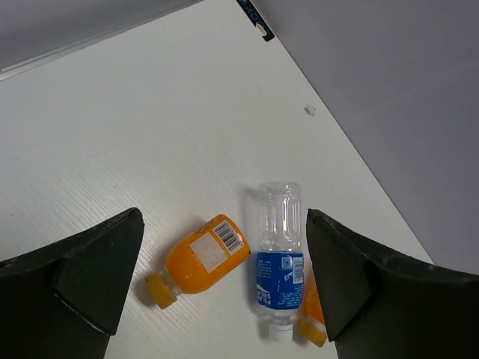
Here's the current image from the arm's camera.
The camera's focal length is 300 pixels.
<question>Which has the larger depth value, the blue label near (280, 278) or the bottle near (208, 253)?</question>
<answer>The blue label</answer>
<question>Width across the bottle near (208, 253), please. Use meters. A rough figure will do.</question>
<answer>0.06 meters</answer>
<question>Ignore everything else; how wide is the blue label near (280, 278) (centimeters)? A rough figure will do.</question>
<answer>6 centimeters</answer>
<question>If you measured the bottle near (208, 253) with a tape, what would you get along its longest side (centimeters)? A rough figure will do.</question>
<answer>12 centimeters</answer>
